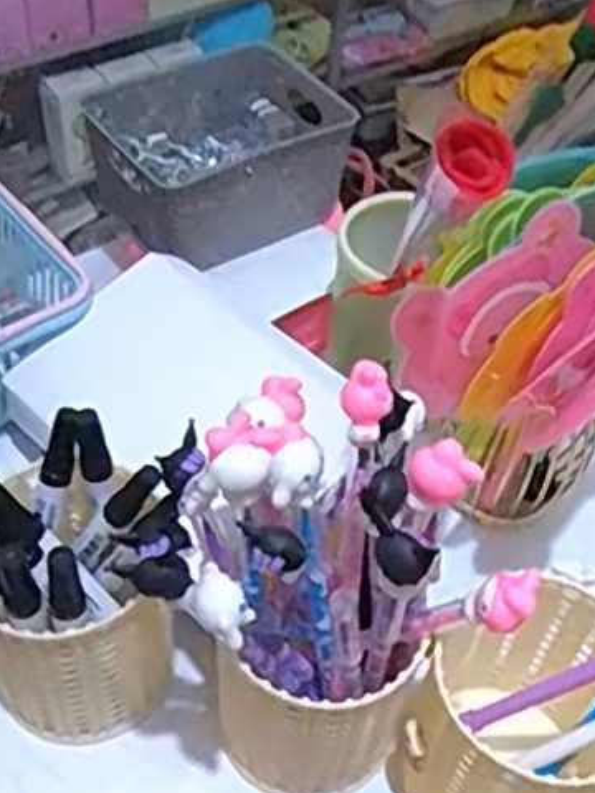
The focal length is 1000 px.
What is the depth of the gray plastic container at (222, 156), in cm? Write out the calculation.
Endpoints: (100, 200), (357, 111)
Actual span ≈ 17.1 cm
Span in pixels = √((357 - 100)² + (200 - 111)²) = 272 px
Depth = focal length · actual span / span in pixels = 1000 · 17.1 / 272 = 62.9 cm
